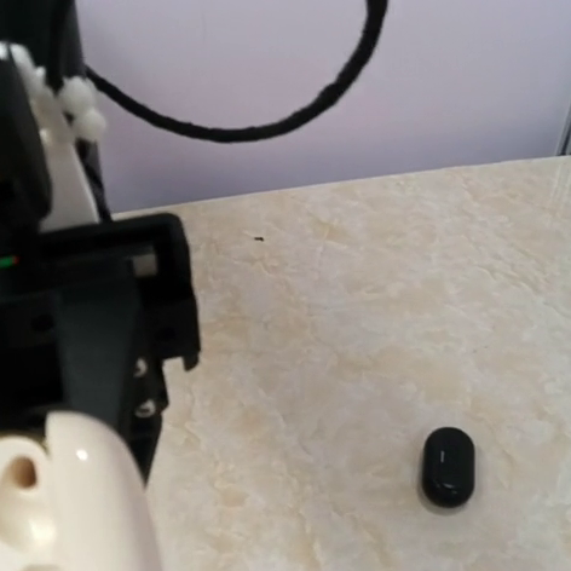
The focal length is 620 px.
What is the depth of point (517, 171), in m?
0.78
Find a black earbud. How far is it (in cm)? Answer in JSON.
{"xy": [447, 466], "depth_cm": 43.8}
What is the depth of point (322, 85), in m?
0.72
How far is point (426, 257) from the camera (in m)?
0.65
